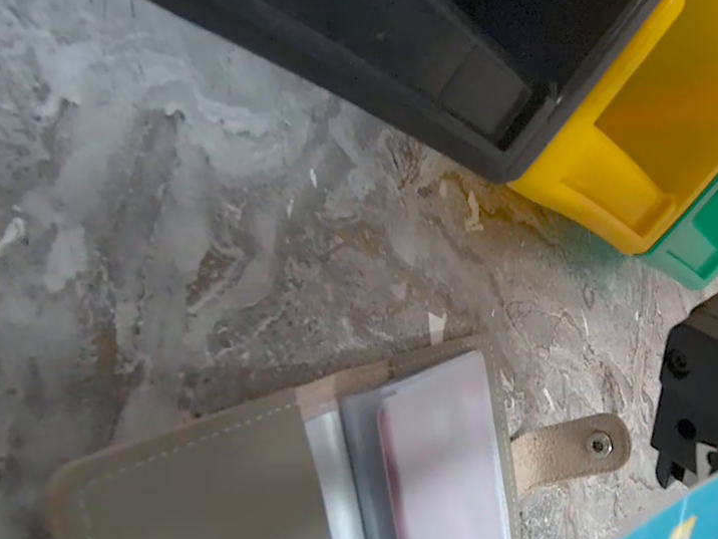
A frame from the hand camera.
- the point at (38,181) camera range: 139 millimetres.
- depth gap the point at (669,209) vs the point at (19,14): 137 millimetres.
- the point at (271,427) depth value: 151 millimetres.
- how much farther the point at (686,162) is than the point at (4,454): 154 millimetres.
- range to the point at (673,439): 175 millimetres.
